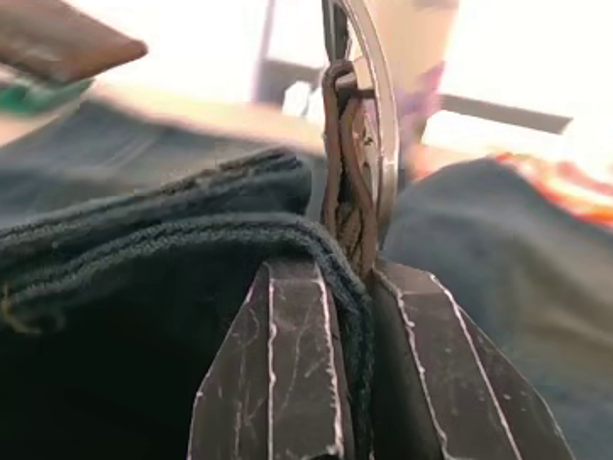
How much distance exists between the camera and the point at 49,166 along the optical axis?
40.1cm

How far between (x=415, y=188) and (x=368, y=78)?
0.286 metres

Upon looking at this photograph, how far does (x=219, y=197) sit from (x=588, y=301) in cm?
28.2

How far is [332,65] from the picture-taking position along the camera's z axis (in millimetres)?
124

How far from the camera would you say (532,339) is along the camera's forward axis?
0.290 m

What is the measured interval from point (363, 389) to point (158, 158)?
384mm

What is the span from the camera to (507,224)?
37.0 centimetres

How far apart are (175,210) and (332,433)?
0.048 metres

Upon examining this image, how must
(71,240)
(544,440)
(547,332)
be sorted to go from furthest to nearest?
(547,332), (71,240), (544,440)

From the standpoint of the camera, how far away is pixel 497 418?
0.065 meters

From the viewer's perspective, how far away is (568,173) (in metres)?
0.507

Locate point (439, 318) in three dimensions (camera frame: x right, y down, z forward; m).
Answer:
(0.015, 0.010, 0.076)

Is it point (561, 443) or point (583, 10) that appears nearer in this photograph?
point (561, 443)

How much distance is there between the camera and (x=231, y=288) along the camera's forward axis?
0.321ft

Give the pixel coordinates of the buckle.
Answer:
(358, 112)

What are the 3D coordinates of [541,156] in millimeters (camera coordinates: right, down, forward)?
(187, -58, 529)

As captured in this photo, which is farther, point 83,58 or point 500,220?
point 500,220

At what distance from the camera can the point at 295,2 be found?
78.3 centimetres
